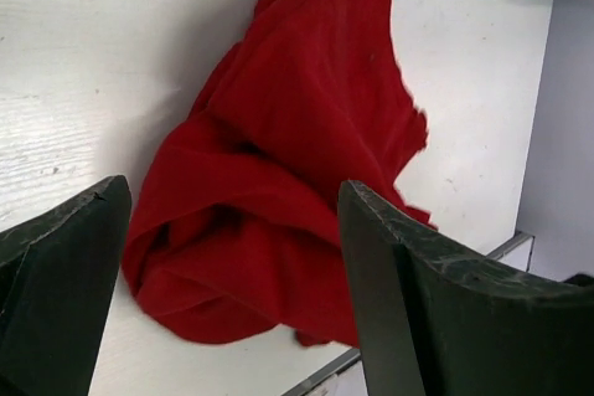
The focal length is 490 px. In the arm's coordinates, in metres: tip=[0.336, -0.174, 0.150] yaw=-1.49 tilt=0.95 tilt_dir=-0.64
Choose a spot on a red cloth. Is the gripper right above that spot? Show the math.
Red cloth: at (305, 111)
Spot straight below the gripper: (60, 124)
Gap right in the picture ≈ 0.101 m
Gap up in the picture ≈ 0.005 m
Picture right, in the arm's axes = (cos(yaw), sin(yaw)) = (cos(-1.49), sin(-1.49)) = (0.081, -0.997)
Picture up, in the arm's axes = (-sin(yaw), cos(yaw)) = (0.997, 0.081)
Move = gap right × picture right + gap up × picture up = 0.101 × (0.081, -0.997) + 0.005 × (0.997, 0.081) = (0.013, -0.100) m
Target = tip + move = (0.336, -0.174) + (0.013, -0.100) = (0.349, -0.274) m
Length of the move = √(0.013² + (-0.100)²) = 0.101 m
Lined up (within 0.02 m)? 0.101 ≥ 0.02, so no
